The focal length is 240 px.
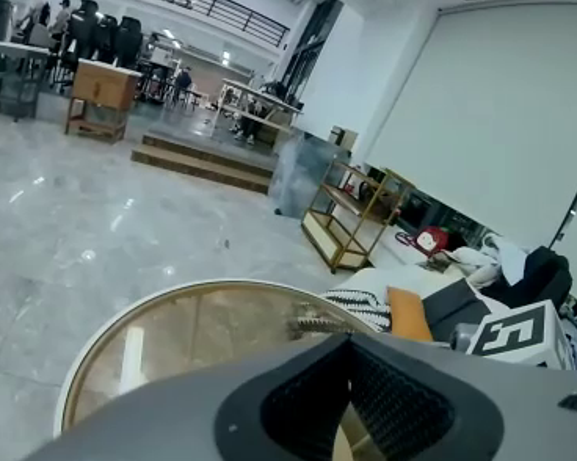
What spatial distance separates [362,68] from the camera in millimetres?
2207

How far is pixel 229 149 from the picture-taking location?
2.77m

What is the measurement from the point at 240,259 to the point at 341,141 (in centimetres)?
158.7

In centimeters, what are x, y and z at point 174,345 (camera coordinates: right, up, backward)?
(-21.0, -20.6, -40.4)

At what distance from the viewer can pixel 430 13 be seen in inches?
58.79

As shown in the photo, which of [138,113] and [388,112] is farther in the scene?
[138,113]

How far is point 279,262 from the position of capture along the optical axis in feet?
4.92

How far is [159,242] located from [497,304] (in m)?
1.68

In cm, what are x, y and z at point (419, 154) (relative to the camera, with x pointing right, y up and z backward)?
(103.3, 61.7, -163.5)

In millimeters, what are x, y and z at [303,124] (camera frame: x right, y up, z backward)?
(178, 1555, -3285)

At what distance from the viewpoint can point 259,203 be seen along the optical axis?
2323 mm

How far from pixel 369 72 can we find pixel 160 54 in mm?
4015

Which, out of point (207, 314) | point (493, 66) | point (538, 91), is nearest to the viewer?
point (207, 314)

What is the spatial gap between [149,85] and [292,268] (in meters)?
4.72

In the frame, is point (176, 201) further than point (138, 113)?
No

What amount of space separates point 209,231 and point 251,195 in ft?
3.17

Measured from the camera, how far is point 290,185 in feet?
6.88

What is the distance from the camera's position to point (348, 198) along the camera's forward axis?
1764mm

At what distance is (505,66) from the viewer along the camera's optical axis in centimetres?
96.7

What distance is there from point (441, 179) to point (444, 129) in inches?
16.32

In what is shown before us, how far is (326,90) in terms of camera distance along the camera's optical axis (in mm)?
2866

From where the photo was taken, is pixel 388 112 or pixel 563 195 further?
pixel 388 112

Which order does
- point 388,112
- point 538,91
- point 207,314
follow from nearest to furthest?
point 207,314
point 538,91
point 388,112
